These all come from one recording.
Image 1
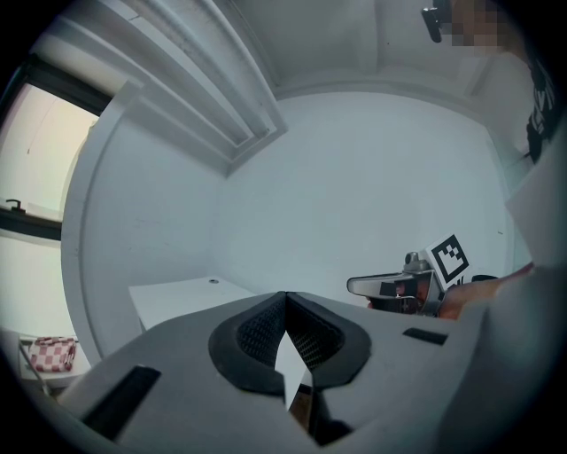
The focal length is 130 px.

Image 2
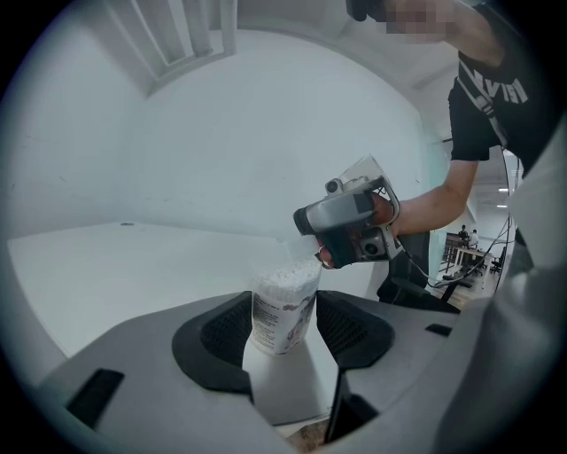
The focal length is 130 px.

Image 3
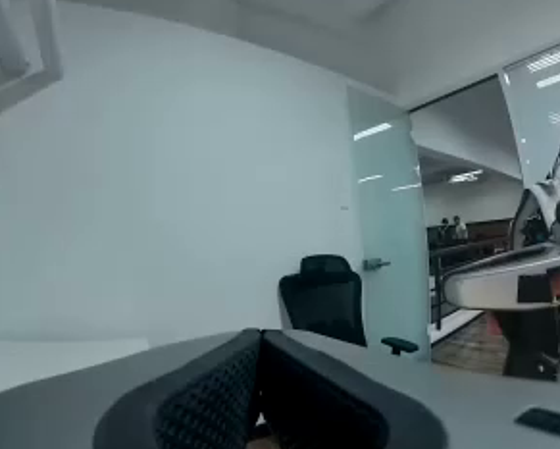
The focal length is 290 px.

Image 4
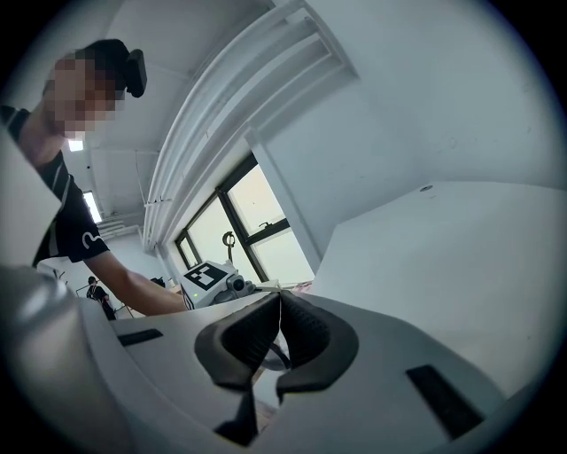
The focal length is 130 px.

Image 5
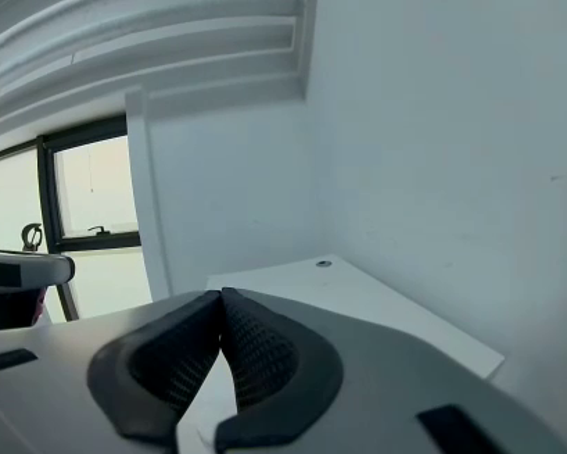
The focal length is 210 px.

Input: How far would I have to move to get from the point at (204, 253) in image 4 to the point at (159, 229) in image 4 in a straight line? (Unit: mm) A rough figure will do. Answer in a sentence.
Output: In the real scene, the point at (204, 253) in image 4 and the point at (159, 229) in image 4 are separated by 1115 millimeters, point to point.
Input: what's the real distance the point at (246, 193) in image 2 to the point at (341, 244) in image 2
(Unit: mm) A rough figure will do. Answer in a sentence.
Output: The direct distance between the point at (246, 193) in image 2 and the point at (341, 244) in image 2 works out to 567 millimeters.
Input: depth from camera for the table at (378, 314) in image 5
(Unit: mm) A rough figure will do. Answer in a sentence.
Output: The range from the camera to the table at (378, 314) in image 5 is 565 millimeters.
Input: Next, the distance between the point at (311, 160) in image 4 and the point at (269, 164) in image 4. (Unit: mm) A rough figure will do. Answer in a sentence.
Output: The segment joining the point at (311, 160) in image 4 and the point at (269, 164) in image 4 has a length of 340 millimeters.
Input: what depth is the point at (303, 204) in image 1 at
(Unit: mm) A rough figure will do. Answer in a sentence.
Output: In camera coordinates, the point at (303, 204) in image 1 has a depth of 812 millimeters.
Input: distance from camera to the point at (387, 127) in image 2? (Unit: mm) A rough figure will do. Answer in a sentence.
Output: The estimated depth of the point at (387, 127) in image 2 from the camera is 795 millimeters.
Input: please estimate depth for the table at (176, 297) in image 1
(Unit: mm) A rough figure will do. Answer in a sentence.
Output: The table at (176, 297) in image 1 sits 488 millimeters from the camera.
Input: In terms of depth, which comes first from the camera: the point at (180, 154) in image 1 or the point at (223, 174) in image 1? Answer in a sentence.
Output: Between the point at (223, 174) in image 1 and the point at (180, 154) in image 1, the nearer to the camera turns out to be the point at (180, 154) in image 1.
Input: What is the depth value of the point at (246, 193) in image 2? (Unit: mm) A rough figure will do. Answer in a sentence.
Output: The point at (246, 193) in image 2 has a depth from the camera of 623 millimeters.
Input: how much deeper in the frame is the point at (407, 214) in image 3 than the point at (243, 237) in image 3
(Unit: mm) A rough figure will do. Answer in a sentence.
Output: Along the viewing axis, the point at (407, 214) in image 3 lies beyond the point at (243, 237) in image 3 by 863 millimeters.
